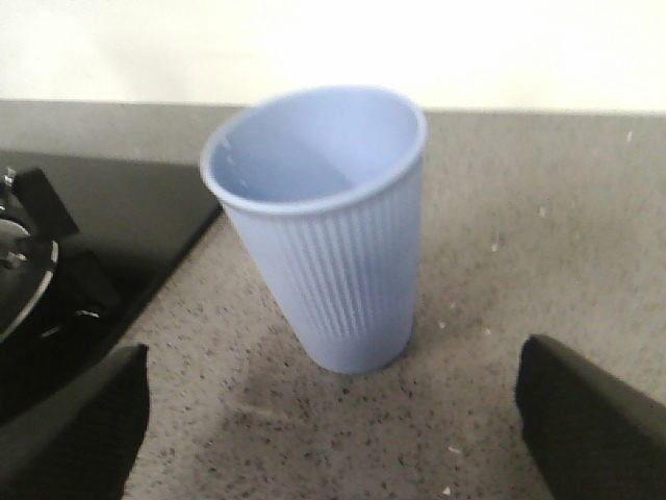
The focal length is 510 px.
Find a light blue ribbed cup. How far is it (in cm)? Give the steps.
Location: (313, 171)
Opposite edges: (301, 341), (317, 89)
Size in the image = sqrt((317 - 301)^2 + (341 - 89)^2) = 253 px
Real size ≈ 10.9 cm
Distance = focal length * real size / size in the image = 510 * 10.9 / 253 = 22.0 cm
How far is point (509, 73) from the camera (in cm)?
37.2
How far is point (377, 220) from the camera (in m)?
0.167
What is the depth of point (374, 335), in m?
0.213
